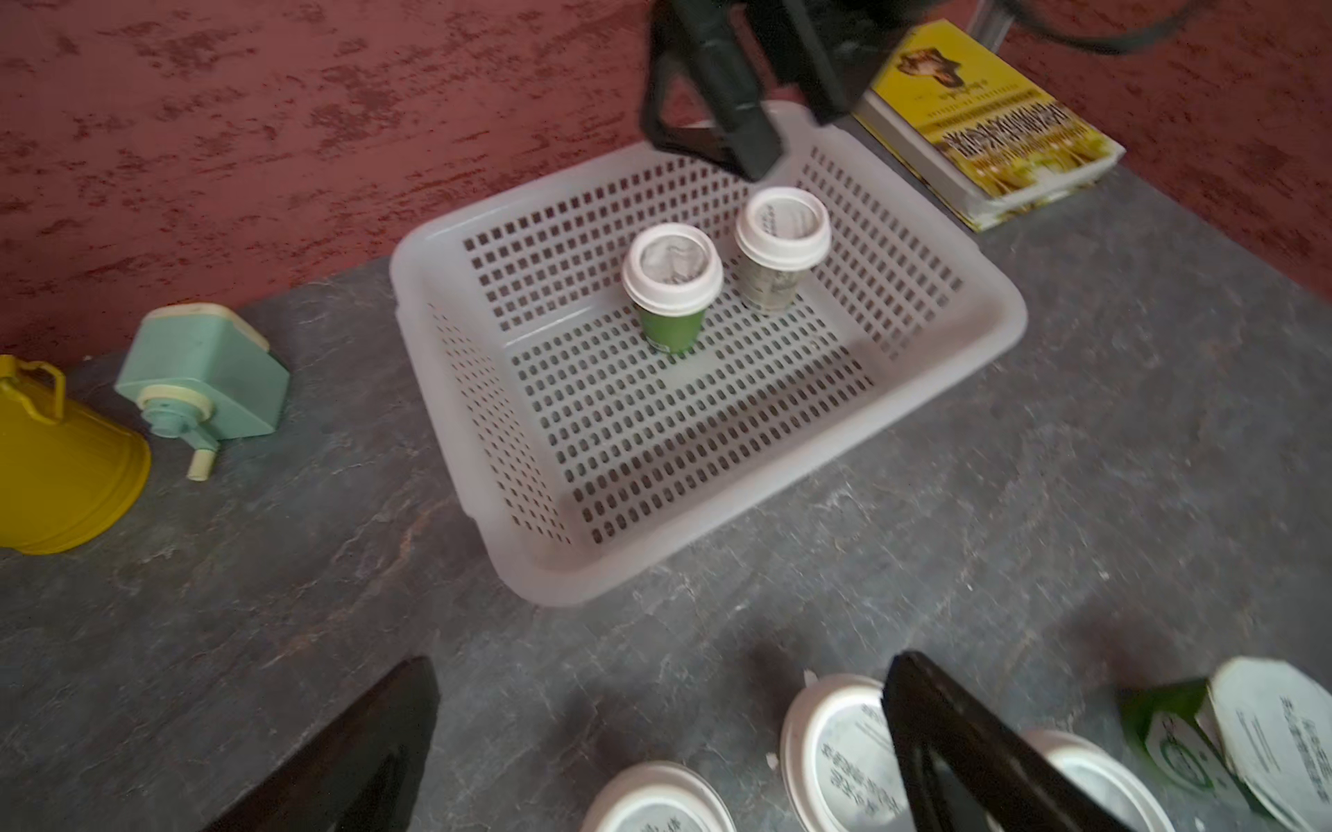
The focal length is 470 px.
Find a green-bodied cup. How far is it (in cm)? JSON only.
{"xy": [673, 264], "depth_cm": 34.6}
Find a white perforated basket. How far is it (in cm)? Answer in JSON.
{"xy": [612, 446], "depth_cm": 35.6}
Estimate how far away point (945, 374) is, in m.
0.269
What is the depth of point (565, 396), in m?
0.374
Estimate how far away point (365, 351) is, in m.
0.402
